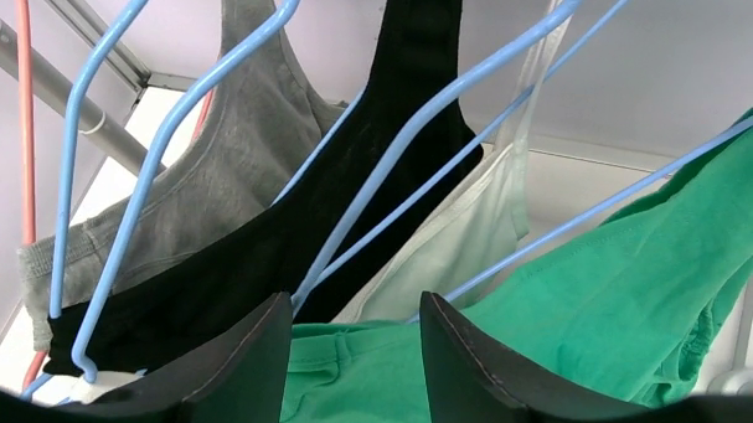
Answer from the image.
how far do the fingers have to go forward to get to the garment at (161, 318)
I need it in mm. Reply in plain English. Projected onto the approach axis, the distance from the fingertips to the garment at (161, 318) comes to 29 mm.
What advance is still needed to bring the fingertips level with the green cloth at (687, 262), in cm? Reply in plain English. Measured along the approach axis, the fingertips are short of the green cloth at (687, 262) by 7.2 cm.
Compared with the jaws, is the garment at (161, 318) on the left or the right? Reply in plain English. Relative to my fingers, the garment at (161, 318) is on my left.
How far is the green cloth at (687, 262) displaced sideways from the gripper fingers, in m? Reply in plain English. The off-center distance of the green cloth at (687, 262) from the gripper centerline is 0.173 m right.
